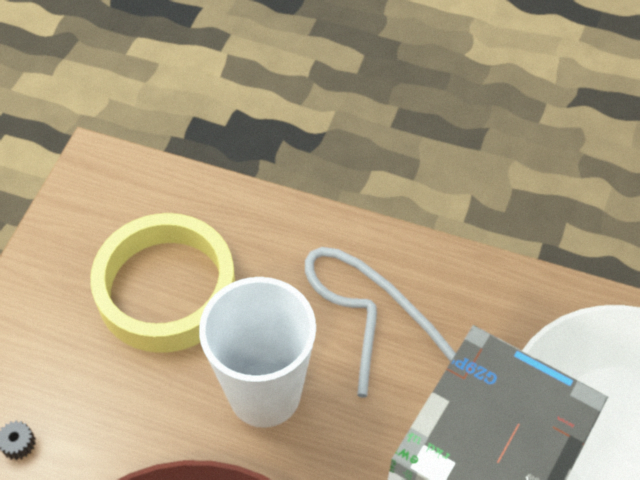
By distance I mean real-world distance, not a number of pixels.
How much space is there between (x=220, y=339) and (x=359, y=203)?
111.7 cm

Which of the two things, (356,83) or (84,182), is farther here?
(356,83)

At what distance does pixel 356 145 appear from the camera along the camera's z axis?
5.842ft

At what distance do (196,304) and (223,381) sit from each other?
0.380ft

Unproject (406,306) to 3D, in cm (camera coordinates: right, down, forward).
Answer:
(5.8, 4.4, 68.5)

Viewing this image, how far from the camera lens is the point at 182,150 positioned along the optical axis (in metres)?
1.774

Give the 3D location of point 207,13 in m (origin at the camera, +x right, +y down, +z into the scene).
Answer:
(-0.214, -0.430, 1.946)

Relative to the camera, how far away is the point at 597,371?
663 mm

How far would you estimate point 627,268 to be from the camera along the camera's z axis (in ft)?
5.415

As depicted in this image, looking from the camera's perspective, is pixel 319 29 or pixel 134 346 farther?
pixel 319 29

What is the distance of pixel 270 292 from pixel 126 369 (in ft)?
0.421

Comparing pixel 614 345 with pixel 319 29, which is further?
pixel 319 29

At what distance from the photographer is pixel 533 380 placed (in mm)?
443

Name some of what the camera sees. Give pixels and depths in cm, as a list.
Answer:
- cup [259,346]: 65.0 cm

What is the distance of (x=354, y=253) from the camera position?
0.714 m

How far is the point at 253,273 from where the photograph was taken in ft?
2.315

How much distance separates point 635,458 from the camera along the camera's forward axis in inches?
24.87

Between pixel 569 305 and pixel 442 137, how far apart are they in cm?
112.1
